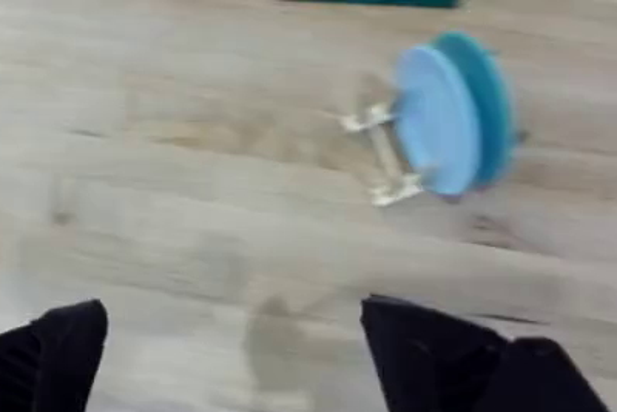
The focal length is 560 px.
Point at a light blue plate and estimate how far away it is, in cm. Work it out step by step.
Pixel: (437, 128)
Edges: (432, 49), (442, 193)
Apparent size = sqrt((442 - 432)^2 + (193 - 49)^2) = 144 px
Real size ≈ 11.0 cm
Depth = focal length * real size / apparent size = 560 * 11.0 / 144 = 42.8 cm
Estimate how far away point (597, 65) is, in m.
0.482
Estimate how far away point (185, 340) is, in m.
0.505
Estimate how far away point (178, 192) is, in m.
0.515
